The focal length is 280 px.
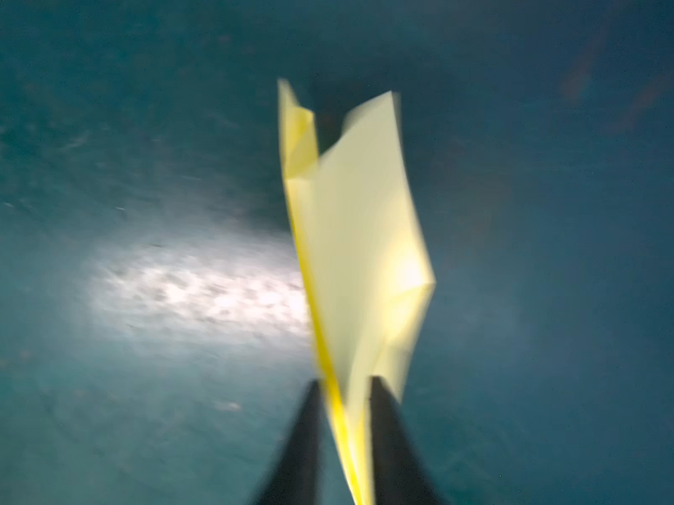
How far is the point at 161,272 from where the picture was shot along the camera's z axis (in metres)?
0.145

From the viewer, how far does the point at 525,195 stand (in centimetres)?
16.8

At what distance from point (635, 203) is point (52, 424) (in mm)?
373

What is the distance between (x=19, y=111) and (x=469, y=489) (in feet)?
1.175

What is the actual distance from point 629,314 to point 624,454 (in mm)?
144

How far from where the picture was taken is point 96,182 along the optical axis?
129 mm

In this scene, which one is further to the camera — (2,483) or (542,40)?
(2,483)

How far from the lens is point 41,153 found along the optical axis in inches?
4.80

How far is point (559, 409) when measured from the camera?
9.09 inches

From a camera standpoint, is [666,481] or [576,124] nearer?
[576,124]

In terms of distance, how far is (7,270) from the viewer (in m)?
0.136

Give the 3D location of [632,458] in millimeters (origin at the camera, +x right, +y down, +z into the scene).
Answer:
(272, 178, 271)

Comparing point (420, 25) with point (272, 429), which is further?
point (272, 429)

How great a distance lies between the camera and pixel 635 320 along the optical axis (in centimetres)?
21.7

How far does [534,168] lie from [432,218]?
67 mm

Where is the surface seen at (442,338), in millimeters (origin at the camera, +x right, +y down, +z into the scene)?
(70, 52, 189)

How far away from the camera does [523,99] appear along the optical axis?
14.9 cm

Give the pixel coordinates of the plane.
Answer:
(356, 245)
